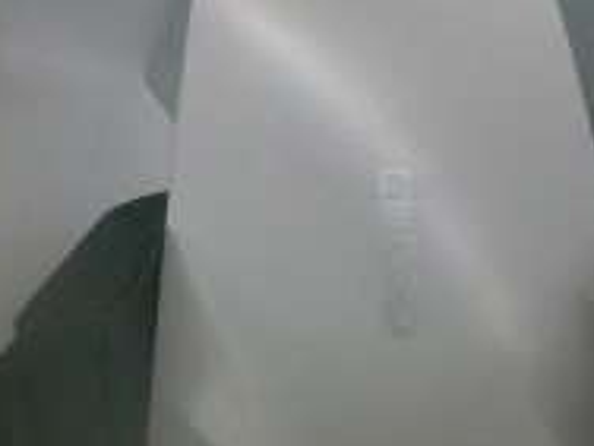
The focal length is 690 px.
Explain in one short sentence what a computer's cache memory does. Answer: It keeps frequently used data close to the processor so it can be accessed faster.
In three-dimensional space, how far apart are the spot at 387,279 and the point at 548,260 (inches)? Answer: Around 0.8 inches.
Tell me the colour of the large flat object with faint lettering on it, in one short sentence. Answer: It is a pale greyish white.
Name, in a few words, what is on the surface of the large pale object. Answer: Faint, blurry lettering
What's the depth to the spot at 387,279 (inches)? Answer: Around 3.3 inches.
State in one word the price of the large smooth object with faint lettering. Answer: Unknown
